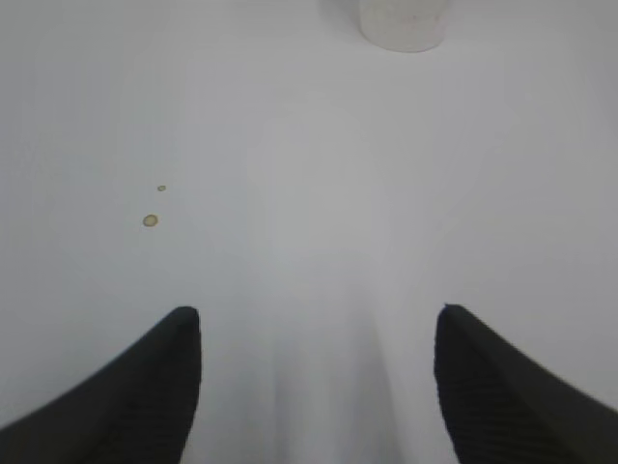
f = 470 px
For this image, determine the depth of point (171, 80). Answer in cm. Just the number.
25.6

Point (227, 183) and point (171, 80): distance? Answer in cm. Just the number.
7.9

am i right that point (451, 40) is further from camera than point (565, 267)
yes

From where this photo was taken, how far away is point (245, 110)? Answer in cm. Just the number.
24.5

From this vantage point, how far off is point (227, 183)? Answer in cm. Just the number.
21.6

Camera distance of point (353, 178)? Answer in cm. Just the number.
22.0

